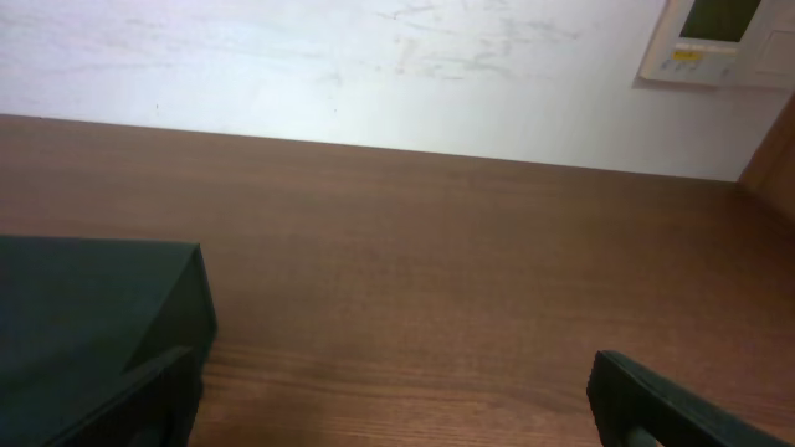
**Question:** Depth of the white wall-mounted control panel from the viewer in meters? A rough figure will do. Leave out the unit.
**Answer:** 0.50

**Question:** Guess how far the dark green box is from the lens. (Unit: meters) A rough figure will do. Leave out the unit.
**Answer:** 0.20

